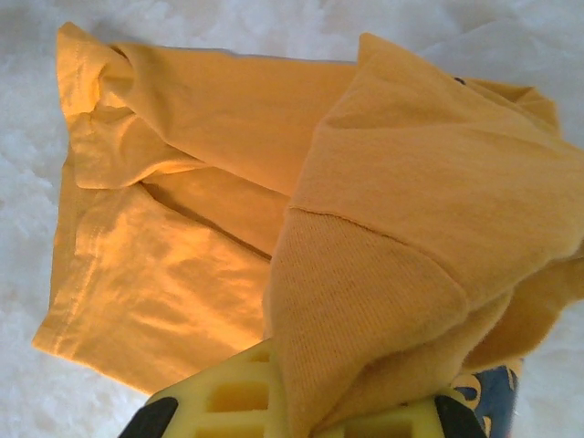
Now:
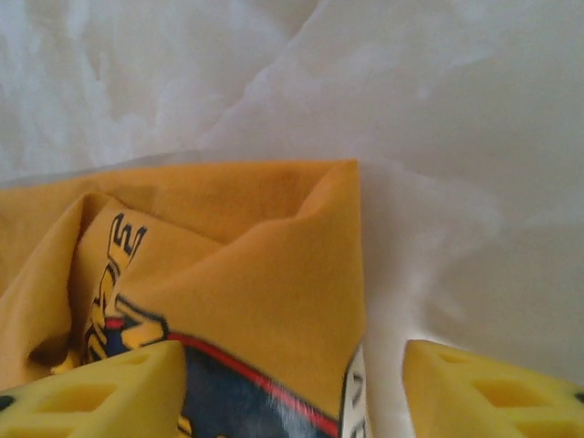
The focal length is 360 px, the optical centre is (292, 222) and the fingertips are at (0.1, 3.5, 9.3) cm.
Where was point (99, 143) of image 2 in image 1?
[300, 43]
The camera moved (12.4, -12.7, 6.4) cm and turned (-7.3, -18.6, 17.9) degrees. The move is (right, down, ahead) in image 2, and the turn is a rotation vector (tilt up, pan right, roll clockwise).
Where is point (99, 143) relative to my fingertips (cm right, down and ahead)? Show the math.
Same point in image 1: (300, 43)
Lens distortion: small
Without the rotation = (300, 43) rotated by (7.3, 18.6, -17.9) degrees = (354, -38)
Disparity in x = 354 − 99 = 255 px
Pixels from centre = 354 − 292 = 62 px
Depth = (focal length × move right − pixels from centre × move ahead) ÷ disparity = (360 × 12.4 − 62 × 6.4) ÷ 255 = (4464 − 396.8) ÷ 255 = 4067.2 ÷ 255 = 15.9 cm
Right of the camera = (x − centre x) × depth ÷ focal length = (99 − 292) × 15.9 ÷ 360 = -8.5 cm
Down from the camera = (y − centre y) × depth ÷ focal length = (143 − 222) × 15.9 ÷ 360 = -3.5 cm
Offset = (right, down, depth) − fingertips = (-8.5, -3.5, 15.9) − (0.1, 3.5, 9.3) = (-8.6, -7.0, 6.6) cm
Between the fingers? no
